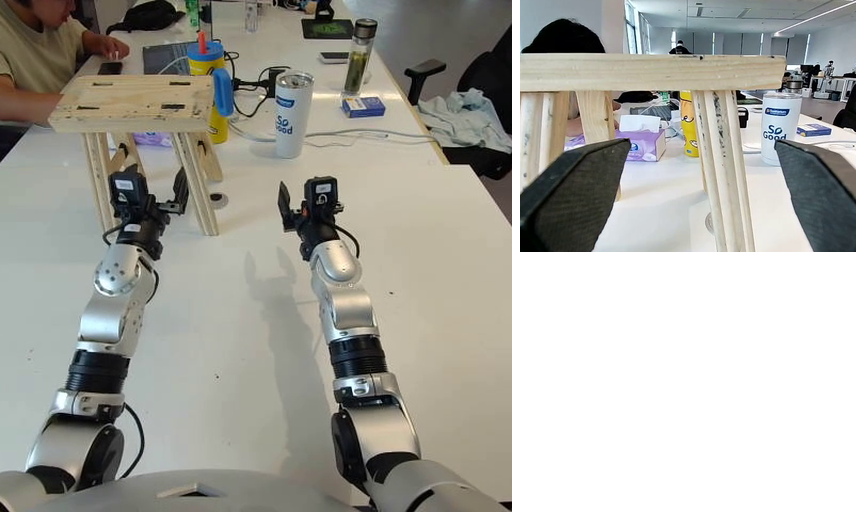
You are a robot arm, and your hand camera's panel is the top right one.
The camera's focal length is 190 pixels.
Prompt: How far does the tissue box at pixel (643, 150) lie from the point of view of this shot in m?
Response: 0.483 metres.

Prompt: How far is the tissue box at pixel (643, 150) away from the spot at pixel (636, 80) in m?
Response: 0.380 metres.

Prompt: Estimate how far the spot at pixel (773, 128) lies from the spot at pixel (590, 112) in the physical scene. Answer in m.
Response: 0.366 metres.

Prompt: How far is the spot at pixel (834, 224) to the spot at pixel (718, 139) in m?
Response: 0.077 metres.

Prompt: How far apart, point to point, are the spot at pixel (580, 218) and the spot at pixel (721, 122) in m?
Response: 0.088 metres.

